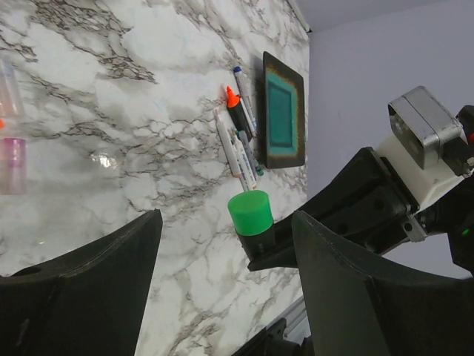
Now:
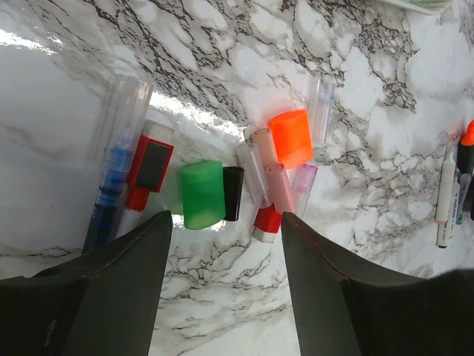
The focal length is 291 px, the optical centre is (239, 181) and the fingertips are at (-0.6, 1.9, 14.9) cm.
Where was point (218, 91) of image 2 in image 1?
out of view
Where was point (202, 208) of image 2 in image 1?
out of view
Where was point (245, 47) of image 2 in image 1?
out of view
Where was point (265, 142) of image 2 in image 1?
out of view
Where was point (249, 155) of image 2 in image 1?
out of view
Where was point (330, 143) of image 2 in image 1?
[45, 117]
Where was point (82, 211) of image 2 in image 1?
out of view
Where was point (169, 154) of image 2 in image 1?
out of view
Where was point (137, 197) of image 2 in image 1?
out of view
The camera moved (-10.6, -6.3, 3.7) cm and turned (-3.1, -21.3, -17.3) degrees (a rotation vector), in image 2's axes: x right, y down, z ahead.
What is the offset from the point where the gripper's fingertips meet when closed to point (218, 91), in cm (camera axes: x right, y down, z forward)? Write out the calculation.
In image 1: out of view, so can't triangulate
Depth by eye ≈ 15.1 cm
Right of the camera = (x - centre x) · depth / focal length = (218 - 239) · 15.1 / 291 = -1.1 cm
Down from the camera = (y - centre y) · depth / focal length = (91 - 181) · 15.1 / 291 = -4.7 cm
Offset = (right, down, depth) - fingertips = (-1.1, -4.7, 15.1) - (-0.6, 1.9, 14.9) = (-0.5, -6.6, 0.2) cm
Between the fingers? no
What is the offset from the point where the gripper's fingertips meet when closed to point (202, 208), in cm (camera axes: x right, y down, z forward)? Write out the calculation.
In image 1: out of view, so can't triangulate
Depth by eye ≈ 14.6 cm
Right of the camera = (x - centre x) · depth / focal length = (202 - 239) · 14.6 / 291 = -1.9 cm
Down from the camera = (y - centre y) · depth / focal length = (208 - 181) · 14.6 / 291 = 1.4 cm
Offset = (right, down, depth) - fingertips = (-1.9, 1.4, 14.6) - (-0.6, 1.9, 14.9) = (-1.3, -0.5, -0.3) cm
Between the fingers? yes
